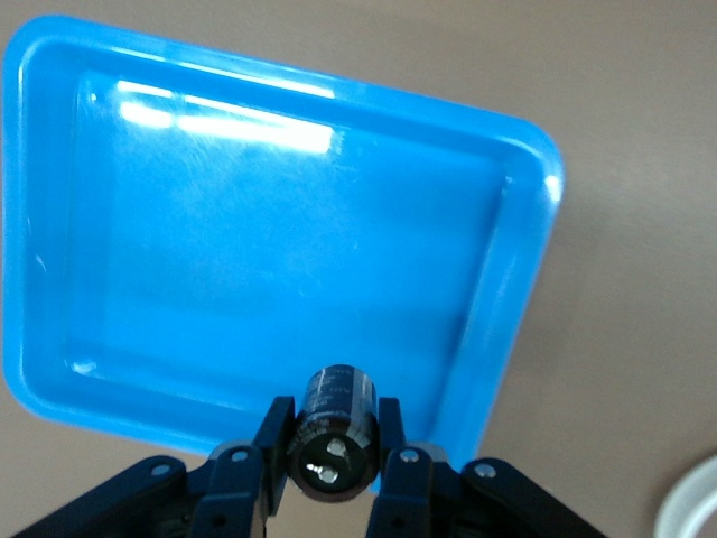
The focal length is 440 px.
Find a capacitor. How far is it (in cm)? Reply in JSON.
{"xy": [334, 445], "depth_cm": 13.0}
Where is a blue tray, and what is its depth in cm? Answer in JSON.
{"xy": [232, 224], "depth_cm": 29.4}
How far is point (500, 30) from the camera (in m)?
0.259
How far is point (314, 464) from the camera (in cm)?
13.2
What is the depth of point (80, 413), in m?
0.307
